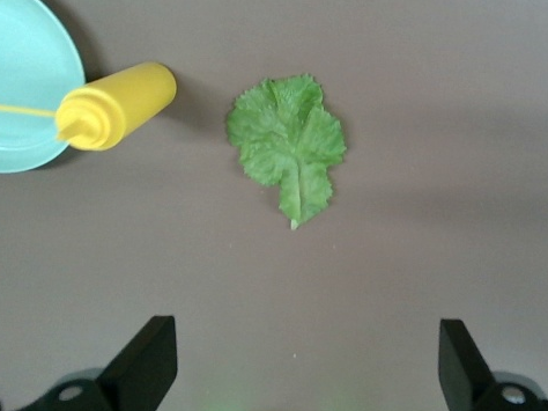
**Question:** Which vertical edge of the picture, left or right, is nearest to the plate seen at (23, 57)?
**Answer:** Left.

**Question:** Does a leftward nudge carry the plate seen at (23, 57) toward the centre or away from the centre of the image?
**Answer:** Away from the centre.

